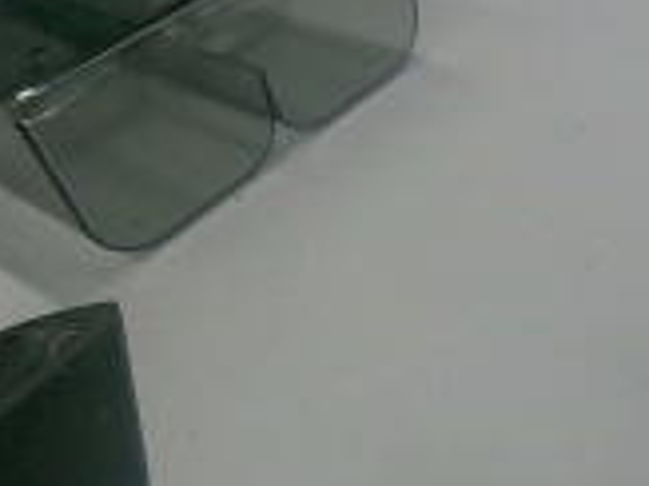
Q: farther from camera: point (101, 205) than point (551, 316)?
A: yes
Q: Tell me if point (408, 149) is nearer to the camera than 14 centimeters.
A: no
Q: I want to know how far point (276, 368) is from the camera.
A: 19.2 centimeters
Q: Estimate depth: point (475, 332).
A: 18.3 centimeters
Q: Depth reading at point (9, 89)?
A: 21.3 centimeters
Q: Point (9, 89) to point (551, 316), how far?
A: 13.0 centimeters
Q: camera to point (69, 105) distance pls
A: 20.8 centimeters
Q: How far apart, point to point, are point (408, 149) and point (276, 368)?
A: 8.0 centimeters
